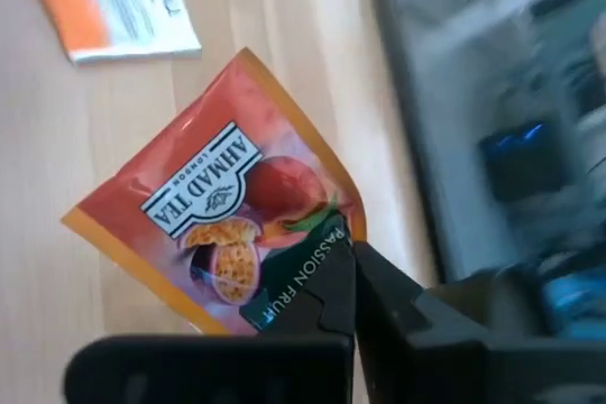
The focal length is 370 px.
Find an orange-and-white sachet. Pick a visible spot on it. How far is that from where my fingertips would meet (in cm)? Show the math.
Where the fingertips would meet: at (344, 261), depth ~ 10.9 cm
Orange-and-white sachet: at (124, 23), depth ~ 20.8 cm
Forward = object depth - fingertip depth = 20.8 - 10.9 = 9.9 cm
Right of the fingertips ~ -11.7 cm
Down from the fingertips ~ -12.0 cm
Total distance = sqrt(forward**2 + right**2 + down**2) = sqrt(9.9**2 + (-11.7)**2 + (-12.0)**2) = 19.5 cm
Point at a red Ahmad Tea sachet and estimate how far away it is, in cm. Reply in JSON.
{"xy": [219, 213], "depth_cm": 10.2}
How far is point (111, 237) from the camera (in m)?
0.10
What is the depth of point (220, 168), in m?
0.10
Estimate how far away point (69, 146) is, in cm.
17.8
